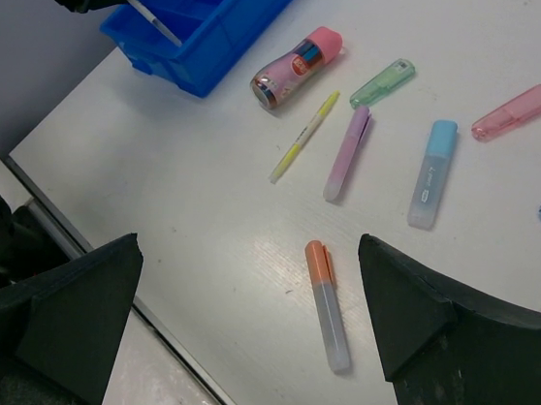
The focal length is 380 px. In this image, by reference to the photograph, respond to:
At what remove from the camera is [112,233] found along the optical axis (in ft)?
1.581

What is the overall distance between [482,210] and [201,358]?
0.302m

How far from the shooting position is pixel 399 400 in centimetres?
10.8

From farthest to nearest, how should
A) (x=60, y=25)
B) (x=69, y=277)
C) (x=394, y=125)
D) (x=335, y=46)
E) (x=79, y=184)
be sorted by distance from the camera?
(x=60, y=25) > (x=79, y=184) > (x=335, y=46) > (x=394, y=125) > (x=69, y=277)

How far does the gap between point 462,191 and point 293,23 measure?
35.4 centimetres

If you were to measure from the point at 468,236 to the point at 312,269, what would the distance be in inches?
5.70

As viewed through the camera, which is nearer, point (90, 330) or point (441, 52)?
point (90, 330)

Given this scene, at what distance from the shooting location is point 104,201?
513 mm

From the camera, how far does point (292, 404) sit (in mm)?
328

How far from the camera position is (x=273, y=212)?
422mm

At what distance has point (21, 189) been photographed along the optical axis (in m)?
0.568

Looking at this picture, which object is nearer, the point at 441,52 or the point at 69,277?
the point at 69,277

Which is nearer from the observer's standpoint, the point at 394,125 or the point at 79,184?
the point at 394,125

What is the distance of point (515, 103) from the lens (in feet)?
1.253

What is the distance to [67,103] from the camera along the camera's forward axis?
652 millimetres

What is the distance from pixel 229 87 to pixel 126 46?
160mm

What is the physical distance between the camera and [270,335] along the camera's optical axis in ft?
1.185

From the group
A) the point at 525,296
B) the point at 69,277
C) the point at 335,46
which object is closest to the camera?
the point at 69,277

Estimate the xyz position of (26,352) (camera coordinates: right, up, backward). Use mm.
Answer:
(-51, -31, -79)

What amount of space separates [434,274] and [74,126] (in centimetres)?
64.5

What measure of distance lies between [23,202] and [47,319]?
56.3 cm

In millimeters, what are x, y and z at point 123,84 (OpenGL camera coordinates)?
(-245, 197, -625)

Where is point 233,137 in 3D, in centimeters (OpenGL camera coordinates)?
(-4.9, 8.5, -49.3)
